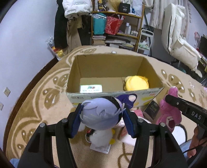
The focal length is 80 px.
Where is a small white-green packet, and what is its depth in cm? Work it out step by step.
Pixel: (90, 89)
Edge pixels: (80, 89), (102, 88)
Span in pixels = √((102 − 80)² + (89 − 88)²) = 22 px
Real span ≈ 5.8 cm
Distance from the camera = focal length × real span ÷ span in pixels = 80 × 5.8 ÷ 22 = 21.1 cm
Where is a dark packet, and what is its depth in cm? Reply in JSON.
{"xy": [152, 110], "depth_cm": 21.0}
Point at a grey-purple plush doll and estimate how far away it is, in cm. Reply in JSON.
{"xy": [101, 113], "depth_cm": 9.2}
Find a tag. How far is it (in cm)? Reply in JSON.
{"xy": [103, 149], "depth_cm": 16.7}
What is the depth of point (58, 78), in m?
0.352
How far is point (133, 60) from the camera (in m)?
0.277
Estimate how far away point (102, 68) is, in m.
0.299
